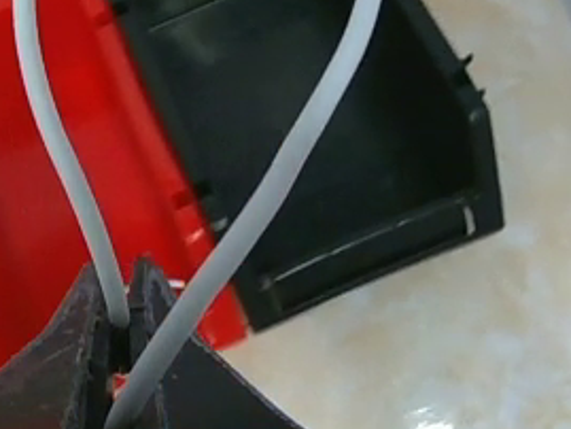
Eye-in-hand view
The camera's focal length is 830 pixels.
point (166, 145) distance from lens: 33.9 centimeters
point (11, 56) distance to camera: 39.0 centimeters
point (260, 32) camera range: 42.8 centimeters
